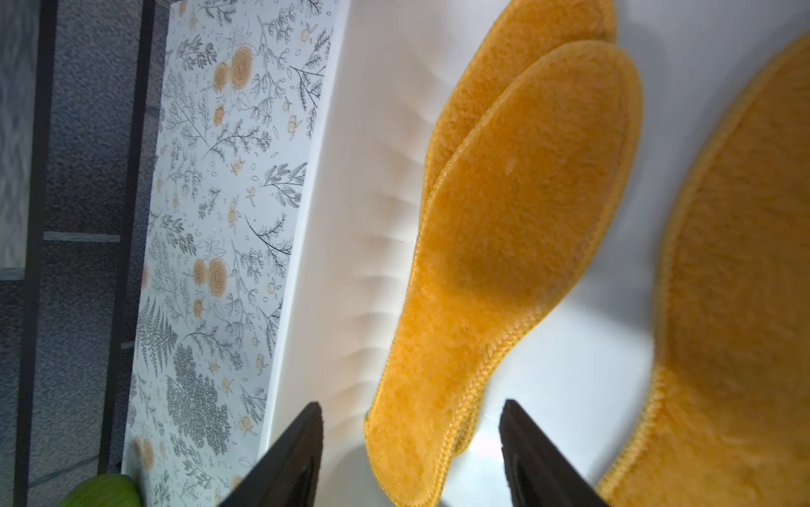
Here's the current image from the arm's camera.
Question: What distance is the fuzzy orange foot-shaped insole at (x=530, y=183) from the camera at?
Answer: 0.123 m

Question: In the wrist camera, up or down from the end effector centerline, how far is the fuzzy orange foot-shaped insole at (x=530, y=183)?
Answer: 0.059 m up

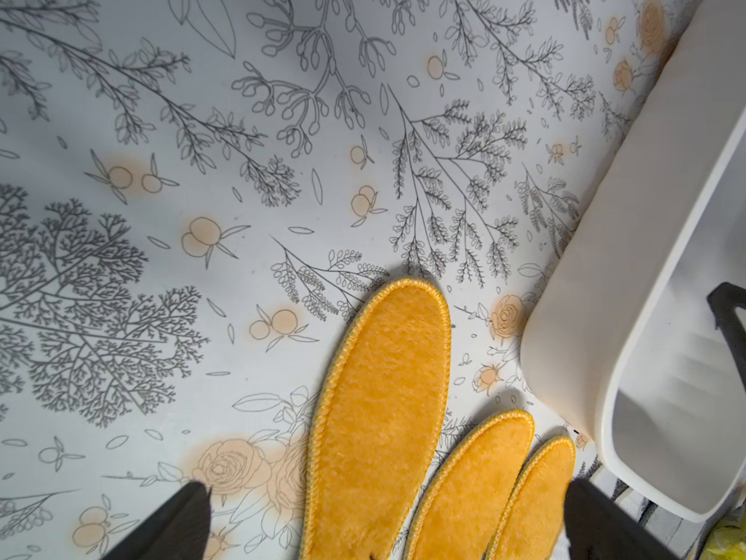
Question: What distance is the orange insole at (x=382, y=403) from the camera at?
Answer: 0.191 m

